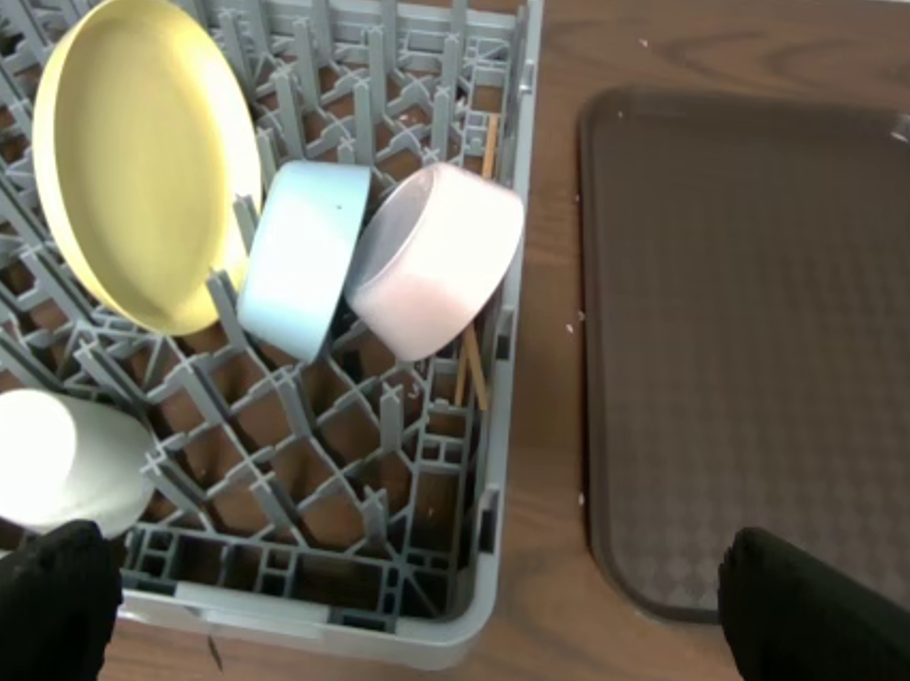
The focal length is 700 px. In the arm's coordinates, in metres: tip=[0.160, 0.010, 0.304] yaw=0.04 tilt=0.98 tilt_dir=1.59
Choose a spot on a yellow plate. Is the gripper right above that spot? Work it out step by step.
Yellow plate: at (144, 135)
Going straight down, the gripper lands at: (394, 670)
Error right in the image ≈ -0.149 m
Error up in the image ≈ 0.264 m
Image right, in the arm's axes = (cos(yaw), sin(yaw)) = (cos(0.04), sin(0.04)) = (0.999, 0.040)
Image up, in the arm's axes = (-sin(yaw), cos(yaw)) = (-0.040, 0.999)
Move = error right * image right + error up * image up = -0.149 * (0.999, 0.040) + 0.264 * (-0.040, 0.999) = (-0.159, 0.258) m
New position = tip + move = (0.160, 0.010) + (-0.159, 0.258) = (0.001, 0.268) m
Distance to move = sqrt((-0.159)^2 + 0.258^2) = 0.303 m
Lined up (within 0.02 m)? 0.303 >= 0.02, so no
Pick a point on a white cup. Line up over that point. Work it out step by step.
White cup: at (50, 455)
Going straight down, the gripper lands at: (394, 670)
Error right in the image ≈ -0.162 m
Error up in the image ≈ 0.084 m
Image right, in the arm's axes = (cos(yaw), sin(yaw)) = (cos(0.04), sin(0.04)) = (0.999, 0.040)
Image up, in the arm's axes = (-sin(yaw), cos(yaw)) = (-0.040, 0.999)
Move = error right * image right + error up * image up = -0.162 * (0.999, 0.040) + 0.084 * (-0.040, 0.999) = (-0.165, 0.077) m
New position = tip + move = (0.160, 0.010) + (-0.165, 0.077) = (-0.005, 0.087) m
Distance to move = sqrt((-0.165)^2 + 0.077^2) = 0.182 m
Lined up before the move (within 0.02 m)? 0.182 >= 0.02, so no
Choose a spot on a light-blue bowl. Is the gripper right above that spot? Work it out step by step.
Light-blue bowl: at (319, 191)
Going straight down, the gripper lands at: (394, 670)
Error right in the image ≈ -0.044 m
Error up in the image ≈ 0.214 m
Image right, in the arm's axes = (cos(yaw), sin(yaw)) = (cos(0.04), sin(0.04)) = (0.999, 0.040)
Image up, in the arm's axes = (-sin(yaw), cos(yaw)) = (-0.040, 0.999)
Move = error right * image right + error up * image up = -0.044 * (0.999, 0.040) + 0.214 * (-0.040, 0.999) = (-0.053, 0.212) m
New position = tip + move = (0.160, 0.010) + (-0.053, 0.212) = (0.107, 0.222) m
Distance to move = sqrt((-0.053)^2 + 0.212^2) = 0.219 m
Lined up (within 0.02 m)? 0.219 >= 0.02, so no
